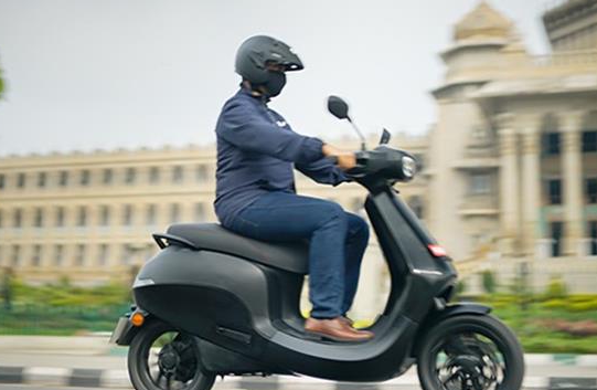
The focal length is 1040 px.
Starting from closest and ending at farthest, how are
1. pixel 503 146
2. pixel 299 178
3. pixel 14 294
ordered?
pixel 14 294
pixel 503 146
pixel 299 178

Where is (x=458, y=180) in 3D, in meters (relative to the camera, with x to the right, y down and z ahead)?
(7.90, -0.71, 51.40)

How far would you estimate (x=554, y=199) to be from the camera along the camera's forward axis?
48.4 m

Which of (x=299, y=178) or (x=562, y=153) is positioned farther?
(x=299, y=178)

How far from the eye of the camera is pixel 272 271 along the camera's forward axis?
500 cm

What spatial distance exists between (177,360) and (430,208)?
158ft

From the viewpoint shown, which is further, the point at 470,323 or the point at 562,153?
the point at 562,153

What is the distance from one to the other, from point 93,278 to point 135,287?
64.6m

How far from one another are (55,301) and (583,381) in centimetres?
1614

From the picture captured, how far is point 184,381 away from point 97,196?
7076cm

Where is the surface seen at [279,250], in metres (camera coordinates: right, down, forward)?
(-0.09, 0.26, 5.00)

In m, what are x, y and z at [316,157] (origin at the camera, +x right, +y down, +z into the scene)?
(0.08, -0.17, 4.79)

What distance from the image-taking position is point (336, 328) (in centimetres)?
477

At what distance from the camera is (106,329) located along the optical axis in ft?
50.7

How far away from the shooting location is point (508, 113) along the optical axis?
45.4 meters

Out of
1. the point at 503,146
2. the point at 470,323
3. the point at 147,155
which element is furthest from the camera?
the point at 147,155

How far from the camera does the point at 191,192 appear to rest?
232 feet

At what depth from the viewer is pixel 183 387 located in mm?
5312

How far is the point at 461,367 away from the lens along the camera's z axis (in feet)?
15.2

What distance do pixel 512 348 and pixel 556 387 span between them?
282cm

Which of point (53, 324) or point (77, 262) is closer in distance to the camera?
point (53, 324)

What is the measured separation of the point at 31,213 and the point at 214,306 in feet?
249

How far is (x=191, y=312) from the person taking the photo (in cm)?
510
